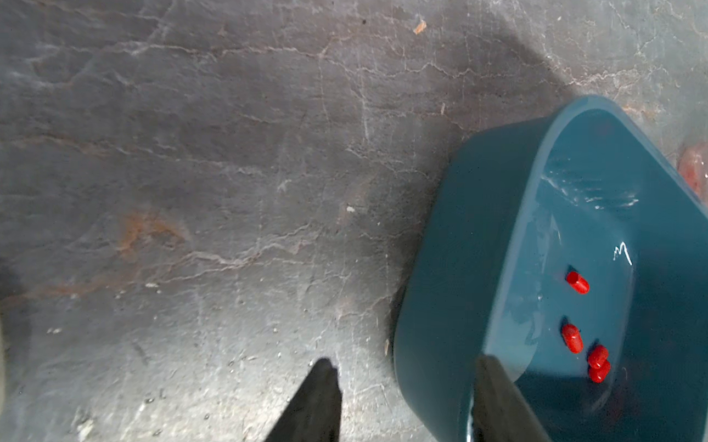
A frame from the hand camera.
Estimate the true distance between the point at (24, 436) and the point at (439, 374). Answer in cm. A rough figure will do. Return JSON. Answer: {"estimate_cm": 13}
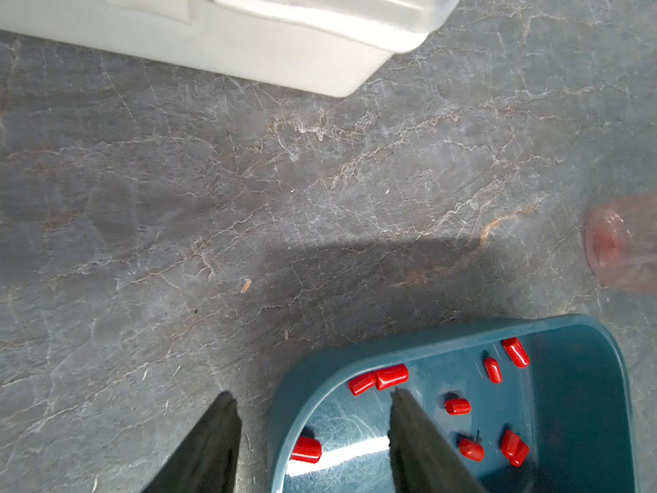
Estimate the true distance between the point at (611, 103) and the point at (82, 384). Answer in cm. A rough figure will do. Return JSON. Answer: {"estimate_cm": 53}
